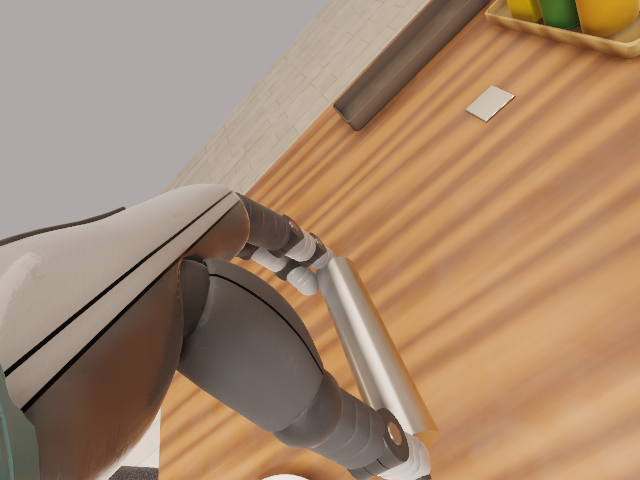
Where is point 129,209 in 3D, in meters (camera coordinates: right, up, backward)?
(-0.050, 0.008, -0.095)

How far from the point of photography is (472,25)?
620 millimetres

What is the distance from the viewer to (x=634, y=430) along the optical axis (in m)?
0.274

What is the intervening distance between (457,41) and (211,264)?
697 millimetres

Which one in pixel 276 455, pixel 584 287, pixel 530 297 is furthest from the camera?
pixel 276 455

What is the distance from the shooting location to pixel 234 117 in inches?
139.96

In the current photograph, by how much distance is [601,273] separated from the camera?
13.14 inches

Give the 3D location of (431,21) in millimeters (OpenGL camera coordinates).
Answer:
(217, 425, -698)

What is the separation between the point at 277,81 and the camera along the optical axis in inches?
127.47

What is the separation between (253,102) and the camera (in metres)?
3.396

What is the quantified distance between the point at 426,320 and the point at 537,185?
0.201 meters

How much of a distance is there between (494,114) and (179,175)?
150.64 inches

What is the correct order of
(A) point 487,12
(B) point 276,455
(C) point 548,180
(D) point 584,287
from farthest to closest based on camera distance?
1. (A) point 487,12
2. (B) point 276,455
3. (C) point 548,180
4. (D) point 584,287

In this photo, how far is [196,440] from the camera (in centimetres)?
59.3

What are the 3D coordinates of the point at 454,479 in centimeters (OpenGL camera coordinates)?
(12.5, -22.3, -33.5)

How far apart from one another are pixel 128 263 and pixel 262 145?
9.423 ft

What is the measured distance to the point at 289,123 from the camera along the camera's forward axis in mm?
2676

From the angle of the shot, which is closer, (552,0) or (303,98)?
(552,0)

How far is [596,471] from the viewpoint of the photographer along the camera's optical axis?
10.91 inches

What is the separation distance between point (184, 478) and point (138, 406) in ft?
2.111

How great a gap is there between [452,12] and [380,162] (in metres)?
0.330

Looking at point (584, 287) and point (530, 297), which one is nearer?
point (584, 287)

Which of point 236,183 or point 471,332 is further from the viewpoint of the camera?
point 236,183
